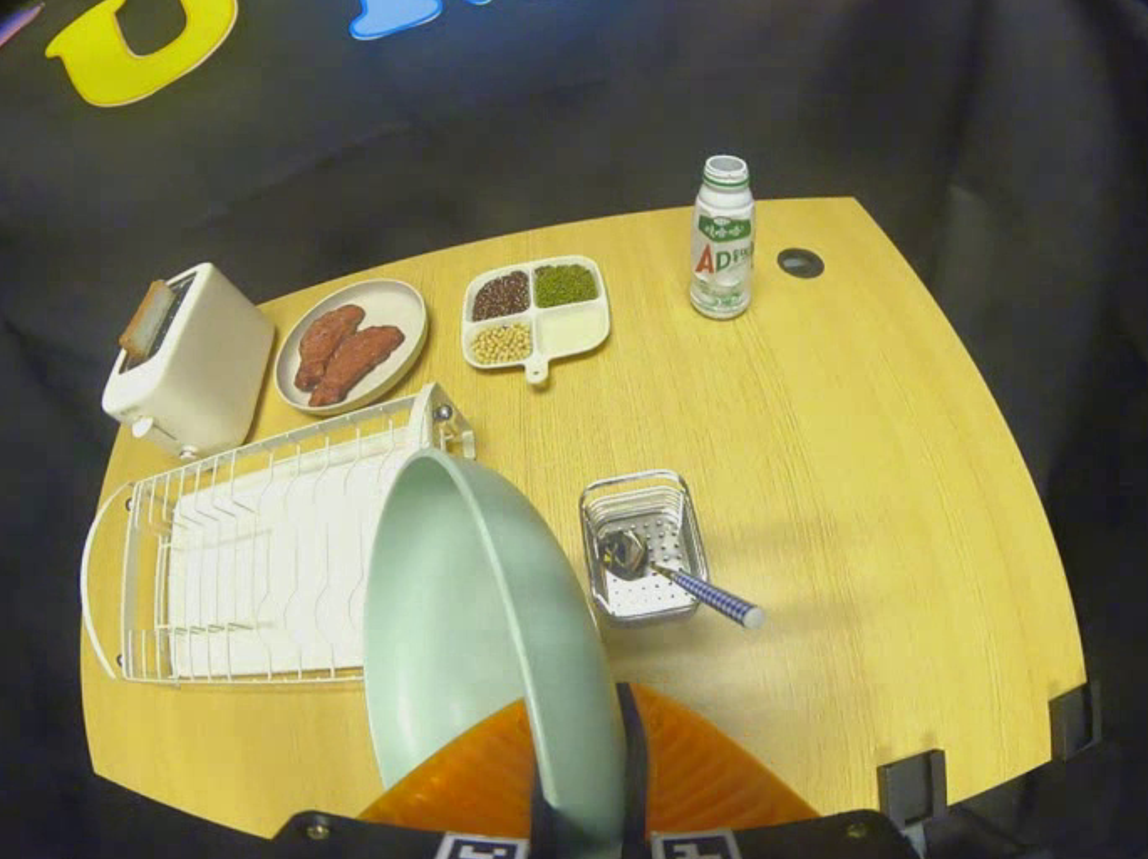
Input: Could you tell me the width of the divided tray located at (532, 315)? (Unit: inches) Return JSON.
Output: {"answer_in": 6.1}
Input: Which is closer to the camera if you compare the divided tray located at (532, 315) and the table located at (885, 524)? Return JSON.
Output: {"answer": "table"}
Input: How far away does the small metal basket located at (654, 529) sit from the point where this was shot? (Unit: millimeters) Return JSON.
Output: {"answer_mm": 397}
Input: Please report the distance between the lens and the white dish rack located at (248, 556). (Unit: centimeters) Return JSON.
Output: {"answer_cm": 45.6}
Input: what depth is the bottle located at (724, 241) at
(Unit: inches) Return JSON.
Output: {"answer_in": 16.3}
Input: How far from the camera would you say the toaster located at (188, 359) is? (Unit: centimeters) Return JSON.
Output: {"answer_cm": 42.9}
